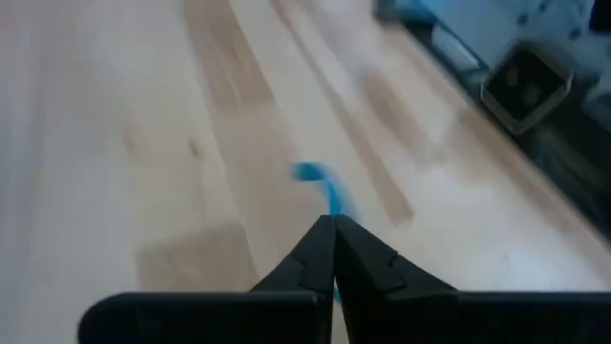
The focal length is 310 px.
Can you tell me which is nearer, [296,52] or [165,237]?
[165,237]

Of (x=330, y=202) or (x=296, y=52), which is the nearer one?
(x=330, y=202)

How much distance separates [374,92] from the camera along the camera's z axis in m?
0.22

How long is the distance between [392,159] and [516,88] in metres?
0.10

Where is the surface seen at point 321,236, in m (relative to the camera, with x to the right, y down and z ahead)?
(0.004, 0.017, 0.086)

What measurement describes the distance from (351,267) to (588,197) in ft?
0.64

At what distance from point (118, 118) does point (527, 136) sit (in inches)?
10.00

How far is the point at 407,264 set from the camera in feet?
0.23

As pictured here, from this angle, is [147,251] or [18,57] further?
[18,57]

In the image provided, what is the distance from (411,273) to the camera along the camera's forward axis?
6.5 cm

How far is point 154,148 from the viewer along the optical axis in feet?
0.54

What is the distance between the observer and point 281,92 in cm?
20.6

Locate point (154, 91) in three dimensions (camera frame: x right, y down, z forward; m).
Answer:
(-0.095, -0.052, 0.190)

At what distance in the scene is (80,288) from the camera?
122 mm

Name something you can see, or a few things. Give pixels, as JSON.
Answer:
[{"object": "blue band", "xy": [333, 205]}]

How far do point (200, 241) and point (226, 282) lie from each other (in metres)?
0.02

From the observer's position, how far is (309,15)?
269 millimetres

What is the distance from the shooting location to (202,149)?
17.0 cm
